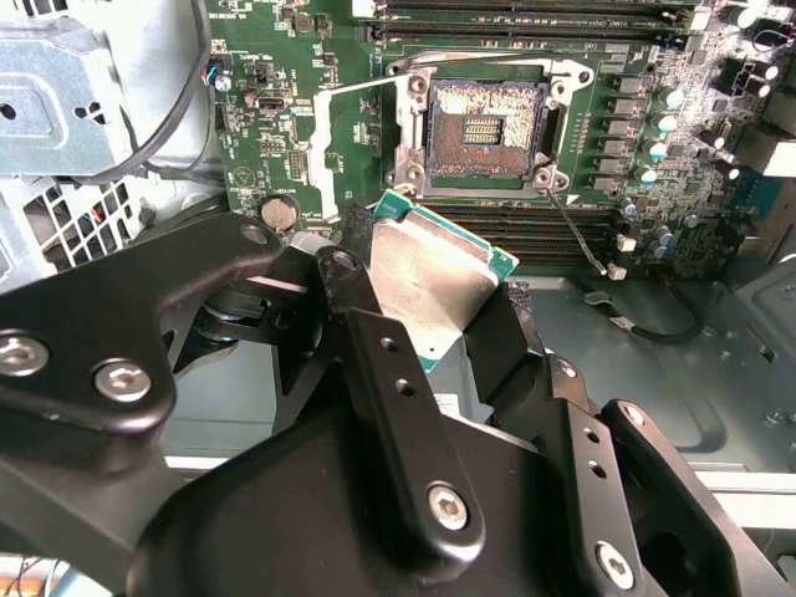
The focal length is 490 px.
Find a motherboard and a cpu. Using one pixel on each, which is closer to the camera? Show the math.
Motherboard: at (311, 74), depth ~ 24.6 cm
Cpu: at (437, 277), depth ~ 14.7 cm
Depths: 14.7 < 24.6
Answer: cpu
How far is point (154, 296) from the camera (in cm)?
7.9
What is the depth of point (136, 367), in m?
0.07
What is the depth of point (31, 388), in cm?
5.7
